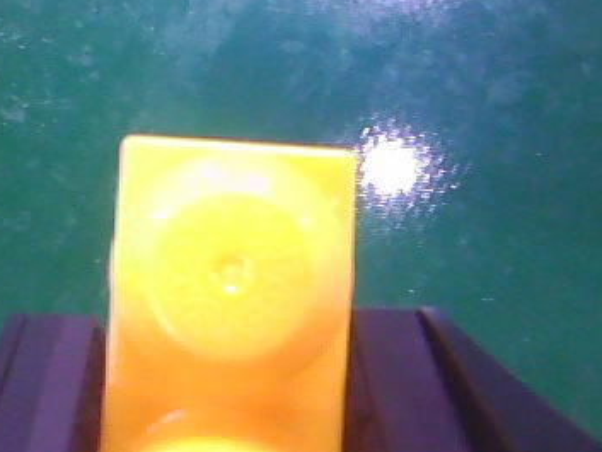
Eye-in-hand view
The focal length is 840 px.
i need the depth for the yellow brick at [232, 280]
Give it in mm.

98

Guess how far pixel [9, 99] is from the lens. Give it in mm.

289

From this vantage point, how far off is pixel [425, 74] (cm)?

31.4

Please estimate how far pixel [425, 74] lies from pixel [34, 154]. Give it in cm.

14.4

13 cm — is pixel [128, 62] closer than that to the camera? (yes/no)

no

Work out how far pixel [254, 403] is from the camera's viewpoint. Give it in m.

0.103

